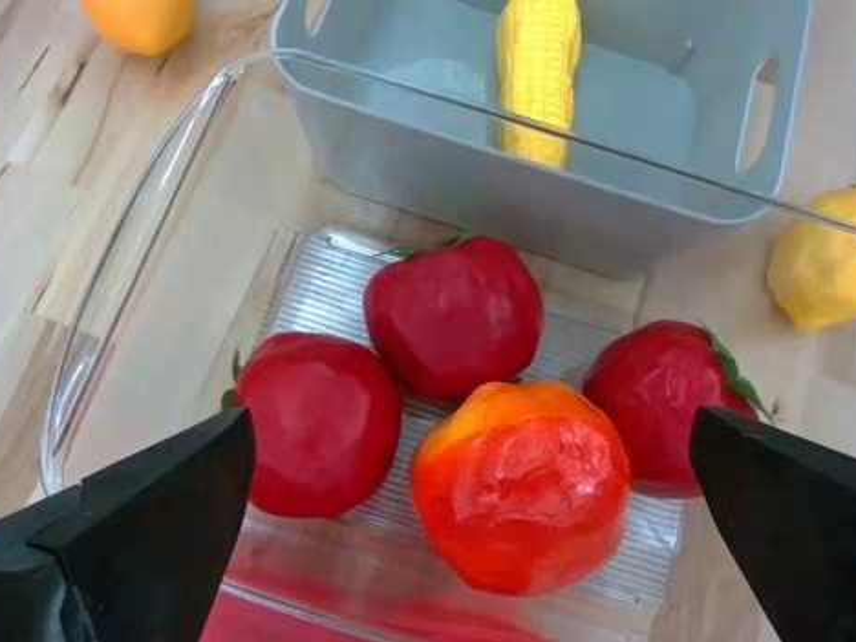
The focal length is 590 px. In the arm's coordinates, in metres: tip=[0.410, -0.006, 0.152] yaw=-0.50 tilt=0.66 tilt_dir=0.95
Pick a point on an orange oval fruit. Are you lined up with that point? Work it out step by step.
Orange oval fruit: at (520, 463)
Where the gripper would land if lowered straight down: (427, 475)
Offset right in the image ≈ 0.028 m
Offset up in the image ≈ 0.003 m
Image right, in the arm's axes = (cos(yaw), sin(yaw)) = (cos(-0.50), sin(-0.50)) = (0.878, -0.479)
Image up, in the arm's axes = (-sin(yaw), cos(yaw)) = (0.479, 0.878)
Move = offset right * image right + offset up * image up = 0.028 * (0.878, -0.479) + 0.003 * (0.479, 0.878) = (0.026, -0.011) m
Goal = tip + move = (0.410, -0.006) + (0.026, -0.011) = (0.436, -0.017) m
Length of the move = sqrt(0.026^2 + (-0.011)^2) = 0.028 m
Lined up (within 0.02 m)? 0.028 >= 0.02, so no
